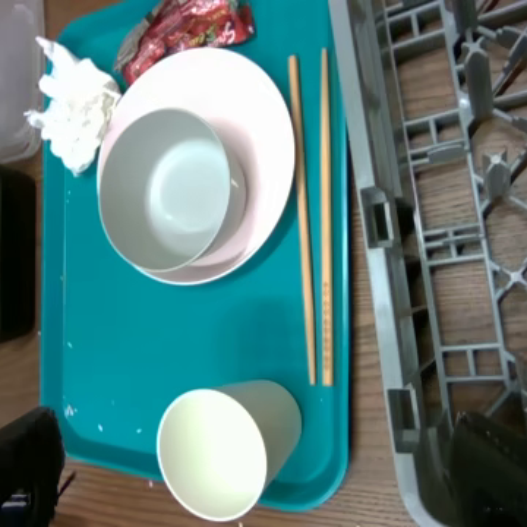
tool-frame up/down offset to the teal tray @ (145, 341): Down: 16.3 cm.
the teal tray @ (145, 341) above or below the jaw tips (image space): Above.
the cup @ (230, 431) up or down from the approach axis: Down.
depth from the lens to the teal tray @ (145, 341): 41.2 cm.
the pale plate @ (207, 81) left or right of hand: Left.
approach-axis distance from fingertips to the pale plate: 32.8 cm.
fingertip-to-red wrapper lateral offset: Left: 5.6 cm.
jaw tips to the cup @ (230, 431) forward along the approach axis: 14.9 cm.
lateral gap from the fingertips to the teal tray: Left: 9.6 cm.
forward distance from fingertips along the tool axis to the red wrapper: 34.0 cm.
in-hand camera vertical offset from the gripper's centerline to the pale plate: Up: 4.5 cm.
